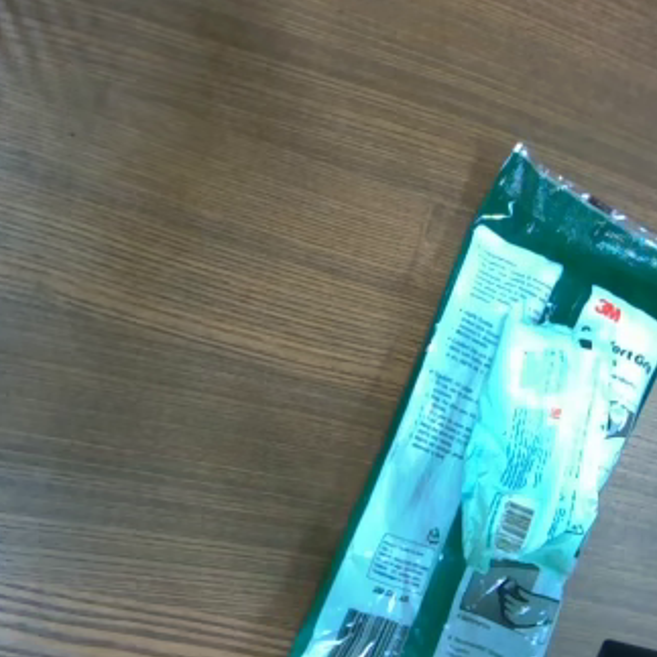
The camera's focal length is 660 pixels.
find the forward offset of the green packet at pixel (x=568, y=283) from the fingertips along the tool axis
Use centimeters. Answer in JSON.
Answer: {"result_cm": 23.7}
Is the green packet at pixel (x=568, y=283) leftward or rightward of the gripper? Answer in JSON.
Answer: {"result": "right"}
